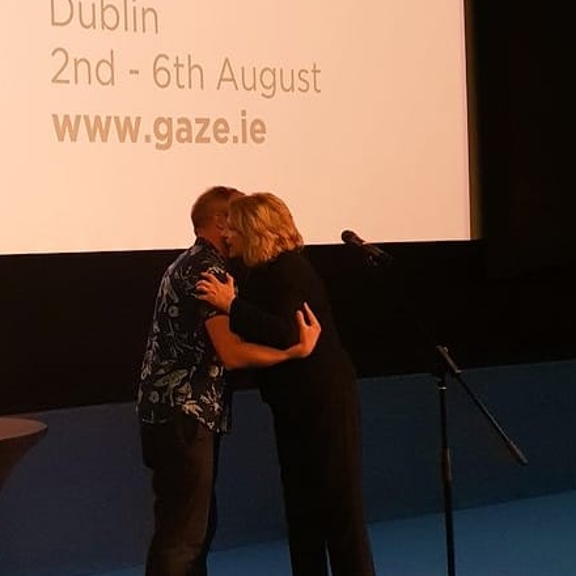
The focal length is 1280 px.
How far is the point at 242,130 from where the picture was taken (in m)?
4.82

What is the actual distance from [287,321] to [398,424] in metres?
2.37

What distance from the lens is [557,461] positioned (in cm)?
611

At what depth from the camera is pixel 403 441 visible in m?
5.56

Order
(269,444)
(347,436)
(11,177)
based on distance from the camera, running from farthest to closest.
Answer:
(269,444), (11,177), (347,436)

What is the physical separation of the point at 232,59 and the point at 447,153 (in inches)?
47.6

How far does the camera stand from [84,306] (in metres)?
4.64

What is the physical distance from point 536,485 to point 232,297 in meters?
3.19

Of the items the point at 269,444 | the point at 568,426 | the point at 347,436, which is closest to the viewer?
the point at 347,436

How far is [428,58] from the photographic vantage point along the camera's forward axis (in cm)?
550

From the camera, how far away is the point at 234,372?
204 inches

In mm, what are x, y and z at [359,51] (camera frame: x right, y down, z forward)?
(286, -955, 5219)

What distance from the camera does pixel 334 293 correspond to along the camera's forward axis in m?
5.42

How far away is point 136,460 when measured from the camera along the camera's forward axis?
4683 millimetres

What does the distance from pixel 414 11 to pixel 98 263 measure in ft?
5.92

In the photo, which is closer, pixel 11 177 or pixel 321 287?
pixel 321 287

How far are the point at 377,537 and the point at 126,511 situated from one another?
1070 mm

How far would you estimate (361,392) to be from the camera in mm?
5368

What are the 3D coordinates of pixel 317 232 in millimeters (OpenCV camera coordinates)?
(114, -219, 5069)

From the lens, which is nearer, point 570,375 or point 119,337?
point 119,337

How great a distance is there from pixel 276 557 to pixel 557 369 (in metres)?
1.93

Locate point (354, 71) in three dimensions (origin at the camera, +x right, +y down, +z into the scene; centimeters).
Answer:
(26, -87, 519)
